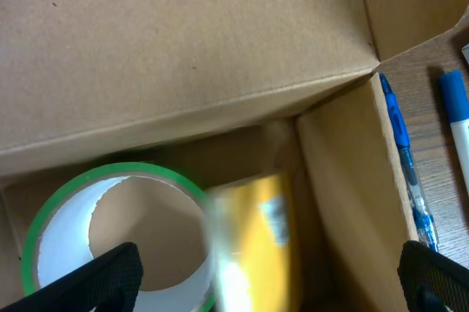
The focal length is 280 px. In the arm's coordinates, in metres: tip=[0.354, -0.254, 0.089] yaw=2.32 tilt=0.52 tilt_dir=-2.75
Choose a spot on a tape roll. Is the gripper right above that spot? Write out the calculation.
Tape roll: pixel (62, 220)
Where the gripper would land: (255, 229)
Offset right in the image ≈ -0.092 m
Offset up in the image ≈ 0.004 m
Image right, in the arm's axes = (cos(yaw), sin(yaw)) = (cos(2.32), sin(2.32)) = (-0.681, 0.732)
Image up, in the arm's axes = (-sin(yaw), cos(yaw)) = (-0.732, -0.681)
Move = offset right × image right + offset up × image up = -0.092 × (-0.681, 0.732) + 0.004 × (-0.732, -0.681) = (0.060, -0.070) m
Target = tip + move = (0.354, -0.254) + (0.060, -0.070) = (0.414, -0.324) m
Distance to move = √(0.060² + (-0.070)²) = 0.092 m
Lined up (within 0.02 m)? 0.092 ≥ 0.02, so no
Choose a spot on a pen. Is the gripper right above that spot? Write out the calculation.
Pen: pixel (421, 212)
Where the gripper would land: (255, 229)
Offset right in the image ≈ 0.134 m
Offset up in the image ≈ -0.004 m
Image right, in the arm's axes = (cos(yaw), sin(yaw)) = (cos(2.32), sin(2.32)) = (-0.681, 0.732)
Image up, in the arm's axes = (-sin(yaw), cos(yaw)) = (-0.732, -0.681)
Move = offset right × image right + offset up × image up = 0.134 × (-0.681, 0.732) + (-0.004) × (-0.732, -0.681) = (-0.088, 0.101) m
Target = tip + move = (0.354, -0.254) + (-0.088, 0.101) = (0.266, -0.153) m
Distance to move = √((-0.088)² + 0.101²) = 0.134 m
Lined up (within 0.02 m)? 0.134 ≥ 0.02, so no
